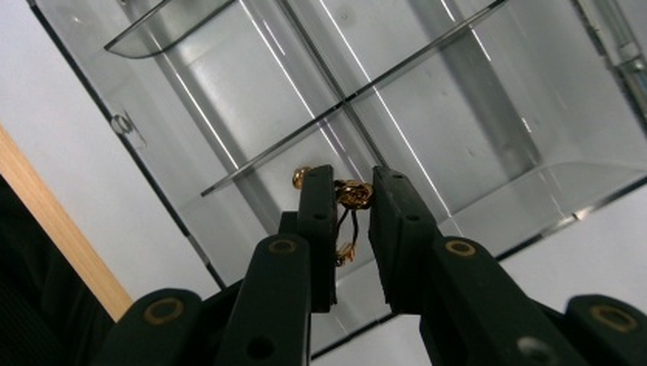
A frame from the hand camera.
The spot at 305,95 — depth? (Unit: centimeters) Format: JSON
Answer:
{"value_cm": 13.3}
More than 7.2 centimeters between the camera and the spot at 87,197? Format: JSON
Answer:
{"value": true}
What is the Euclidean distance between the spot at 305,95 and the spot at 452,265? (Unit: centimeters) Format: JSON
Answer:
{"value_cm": 9.1}
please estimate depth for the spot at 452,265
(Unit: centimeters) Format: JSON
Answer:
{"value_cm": 6.5}
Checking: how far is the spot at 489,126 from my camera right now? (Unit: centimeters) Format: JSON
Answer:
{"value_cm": 13.1}
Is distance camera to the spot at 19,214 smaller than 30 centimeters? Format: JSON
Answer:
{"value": true}
